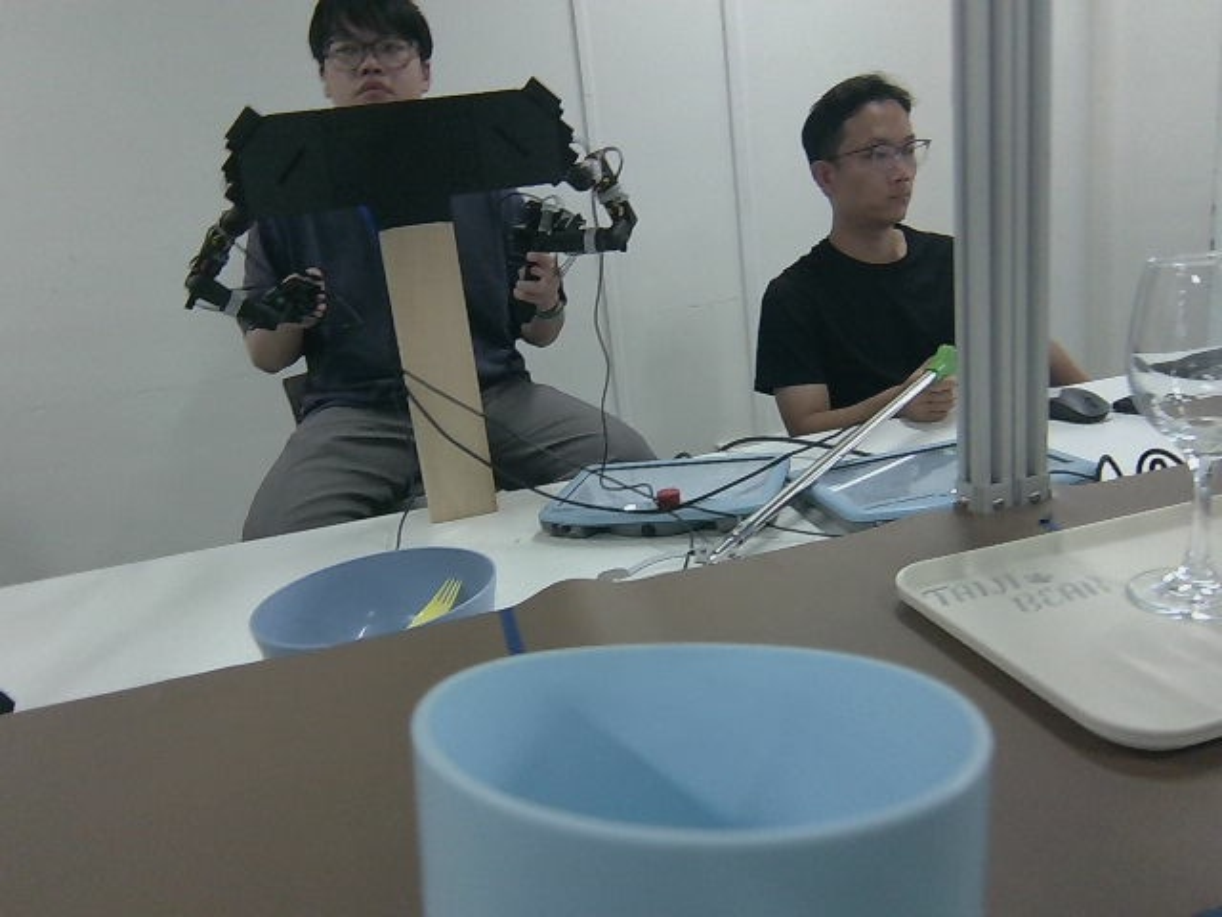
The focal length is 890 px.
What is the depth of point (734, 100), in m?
2.487
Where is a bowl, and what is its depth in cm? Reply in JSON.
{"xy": [367, 597], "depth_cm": 78.3}
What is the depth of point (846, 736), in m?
0.168
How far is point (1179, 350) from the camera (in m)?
0.469
